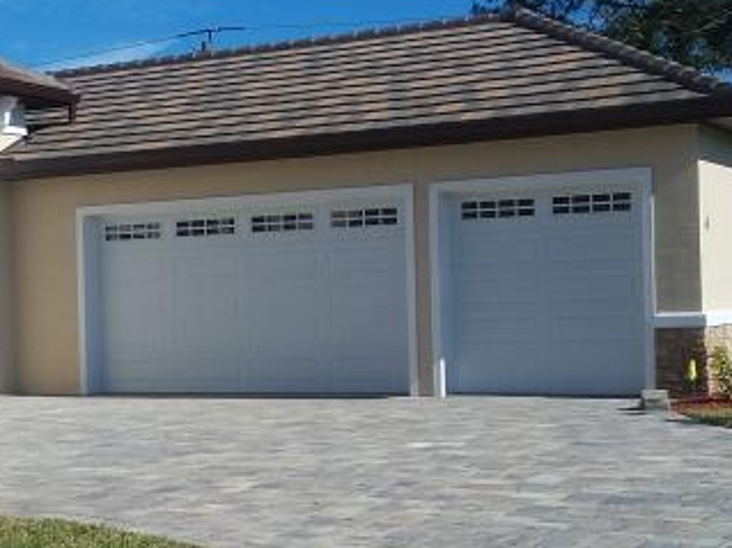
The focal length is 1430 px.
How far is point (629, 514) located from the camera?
351 inches

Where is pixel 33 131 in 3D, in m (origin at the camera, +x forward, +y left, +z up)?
(21.00, 4.93, 2.12)

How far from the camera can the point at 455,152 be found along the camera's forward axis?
696 inches

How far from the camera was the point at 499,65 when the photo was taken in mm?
18348

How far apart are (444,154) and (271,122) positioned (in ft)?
8.21

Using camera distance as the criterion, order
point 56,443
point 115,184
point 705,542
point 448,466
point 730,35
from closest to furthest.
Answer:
point 705,542, point 448,466, point 56,443, point 115,184, point 730,35

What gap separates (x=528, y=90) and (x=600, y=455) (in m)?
6.82

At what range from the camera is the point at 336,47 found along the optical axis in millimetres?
20759

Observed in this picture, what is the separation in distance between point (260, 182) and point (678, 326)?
18.7ft

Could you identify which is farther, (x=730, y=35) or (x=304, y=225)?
(x=730, y=35)

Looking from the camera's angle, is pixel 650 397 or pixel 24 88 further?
pixel 24 88

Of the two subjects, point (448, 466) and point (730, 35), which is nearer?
point (448, 466)

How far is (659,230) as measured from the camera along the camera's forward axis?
1679cm

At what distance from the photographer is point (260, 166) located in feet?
61.6

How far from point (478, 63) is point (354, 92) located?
65.8 inches

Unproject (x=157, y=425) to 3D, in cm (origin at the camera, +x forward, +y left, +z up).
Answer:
(1470, 217, -157)

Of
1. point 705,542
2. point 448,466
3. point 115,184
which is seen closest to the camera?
point 705,542

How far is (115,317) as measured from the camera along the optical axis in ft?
65.9

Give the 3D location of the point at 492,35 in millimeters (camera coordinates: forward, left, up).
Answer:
(19350, -1676, 3185)

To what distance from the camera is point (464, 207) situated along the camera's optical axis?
1803 cm

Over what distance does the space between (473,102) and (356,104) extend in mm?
1727

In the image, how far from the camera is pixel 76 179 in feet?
65.2

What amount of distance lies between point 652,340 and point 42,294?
8.63 m
